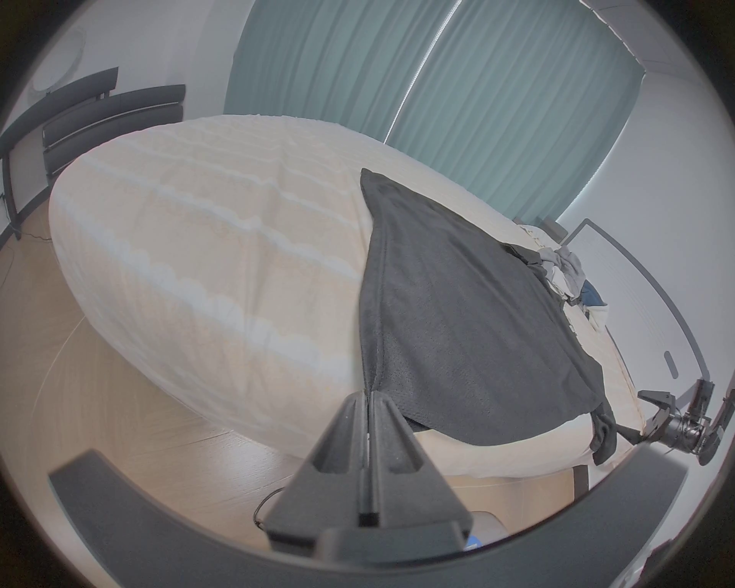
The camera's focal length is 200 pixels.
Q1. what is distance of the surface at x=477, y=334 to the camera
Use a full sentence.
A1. The depth of the surface at x=477, y=334 is 17.5 centimeters.

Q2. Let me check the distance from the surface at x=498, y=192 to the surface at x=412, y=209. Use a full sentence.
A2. The direct distance between the surface at x=498, y=192 and the surface at x=412, y=209 works out to 168.8 centimeters.

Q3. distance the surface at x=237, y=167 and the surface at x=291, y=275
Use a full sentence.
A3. The estimated distance from the surface at x=291, y=275 to the surface at x=237, y=167 is 19.6 centimeters.

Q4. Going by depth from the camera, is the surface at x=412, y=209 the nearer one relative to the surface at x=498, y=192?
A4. yes

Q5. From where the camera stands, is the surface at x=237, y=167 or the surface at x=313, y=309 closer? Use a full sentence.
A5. In this photo, of the surface at x=237, y=167 and the surface at x=313, y=309, the one closer to the camera is the surface at x=313, y=309.

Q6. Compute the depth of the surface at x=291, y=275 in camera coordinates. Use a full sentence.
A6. The depth of the surface at x=291, y=275 is 13.5 centimeters.

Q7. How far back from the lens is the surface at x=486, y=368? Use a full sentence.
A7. The range from the camera to the surface at x=486, y=368 is 15.3 centimeters.

